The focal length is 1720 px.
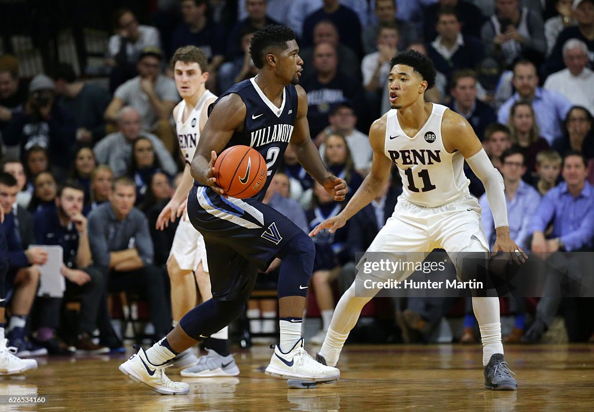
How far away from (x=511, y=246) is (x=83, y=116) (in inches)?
586

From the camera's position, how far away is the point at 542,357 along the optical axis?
1395cm

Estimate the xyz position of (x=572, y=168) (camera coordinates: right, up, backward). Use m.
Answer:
(2.81, 0.38, -17.61)

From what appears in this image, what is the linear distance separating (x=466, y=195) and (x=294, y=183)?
31.2 feet

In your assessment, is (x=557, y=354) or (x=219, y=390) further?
(x=557, y=354)

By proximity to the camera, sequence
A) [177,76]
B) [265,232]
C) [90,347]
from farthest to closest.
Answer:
[90,347] > [177,76] > [265,232]

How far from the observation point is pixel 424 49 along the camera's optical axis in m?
21.2

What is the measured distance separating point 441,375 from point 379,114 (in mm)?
10363

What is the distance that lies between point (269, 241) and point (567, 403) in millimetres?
1880

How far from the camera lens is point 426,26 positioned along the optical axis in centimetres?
2272

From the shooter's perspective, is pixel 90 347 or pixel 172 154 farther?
pixel 172 154

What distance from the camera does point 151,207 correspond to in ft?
63.6

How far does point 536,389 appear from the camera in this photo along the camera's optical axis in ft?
30.7

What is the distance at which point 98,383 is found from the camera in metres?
10.9

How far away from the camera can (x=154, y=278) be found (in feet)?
57.8

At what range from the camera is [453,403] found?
8.23 metres

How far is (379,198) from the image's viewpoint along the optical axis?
1870 cm

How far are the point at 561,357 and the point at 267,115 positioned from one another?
5.22 meters

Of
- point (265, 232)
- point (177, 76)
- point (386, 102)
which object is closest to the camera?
point (265, 232)

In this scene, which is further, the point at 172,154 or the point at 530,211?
the point at 172,154

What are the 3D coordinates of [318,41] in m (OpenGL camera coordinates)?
(0.28, 2.13, -22.31)

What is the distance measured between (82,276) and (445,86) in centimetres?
588

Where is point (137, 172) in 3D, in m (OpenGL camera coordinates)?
(-1.90, 0.40, -20.45)
